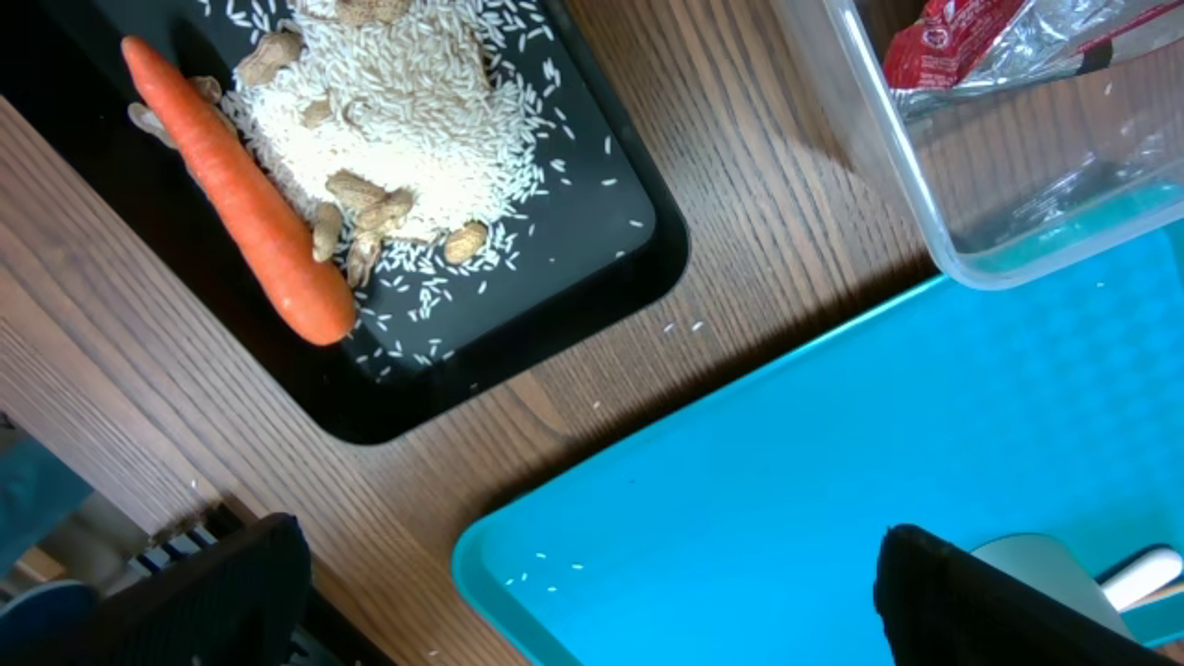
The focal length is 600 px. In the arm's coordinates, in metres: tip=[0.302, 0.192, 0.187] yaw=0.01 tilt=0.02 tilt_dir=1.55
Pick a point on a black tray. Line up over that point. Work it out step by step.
Black tray: at (598, 265)
Going straight down, the gripper lands at: (592, 226)
Offset right in the picture ≈ 0.003 m
Offset up in the picture ≈ -0.019 m
Picture right, in the arm's axes = (cos(yaw), sin(yaw)) = (cos(0.01), sin(0.01)) = (1.000, 0.010)
Picture up, in the arm's axes = (-sin(yaw), cos(yaw)) = (-0.010, 1.000)
Move = offset right * picture right + offset up * picture up = 0.003 * (1.000, 0.010) + (-0.019) * (-0.010, 1.000) = (0.003, -0.019) m
Goal = tip + move = (0.302, 0.192) + (0.003, -0.019) = (0.305, 0.173) m
Distance to move = sqrt(0.003^2 + (-0.019)^2) = 0.019 m
Lined up before the move (within 0.02 m)? 0.019 < 0.02, so yes
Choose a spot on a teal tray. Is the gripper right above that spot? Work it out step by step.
Teal tray: at (972, 417)
Going straight down, the gripper lands at: (592, 226)
Offset right in the picture ≈ 0.199 m
Offset up in the picture ≈ -0.099 m
Picture right, in the arm's axes = (cos(yaw), sin(yaw)) = (cos(0.01), sin(0.01)) = (1.000, 0.010)
Picture up, in the arm's axes = (-sin(yaw), cos(yaw)) = (-0.010, 1.000)
Move = offset right * picture right + offset up * picture up = 0.199 * (1.000, 0.010) + (-0.099) * (-0.010, 1.000) = (0.200, -0.097) m
Goal = tip + move = (0.302, 0.192) + (0.200, -0.097) = (0.502, 0.095) m
Distance to move = sqrt(0.200^2 + (-0.097)^2) = 0.222 m
Lined up (within 0.02 m)? 0.222 >= 0.02, so no
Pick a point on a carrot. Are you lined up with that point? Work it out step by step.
Carrot: at (306, 287)
Going straight down, the gripper lands at: (592, 226)
Offset right in the picture ≈ -0.122 m
Offset up in the picture ≈ -0.022 m
Picture right, in the arm's axes = (cos(yaw), sin(yaw)) = (cos(0.01), sin(0.01)) = (1.000, 0.010)
Picture up, in the arm's axes = (-sin(yaw), cos(yaw)) = (-0.010, 1.000)
Move = offset right * picture right + offset up * picture up = -0.122 * (1.000, 0.010) + (-0.022) * (-0.010, 1.000) = (-0.122, -0.023) m
Goal = tip + move = (0.302, 0.192) + (-0.122, -0.023) = (0.180, 0.169) m
Distance to move = sqrt((-0.122)^2 + (-0.023)^2) = 0.124 m
Lined up (within 0.02 m)? 0.124 >= 0.02, so no
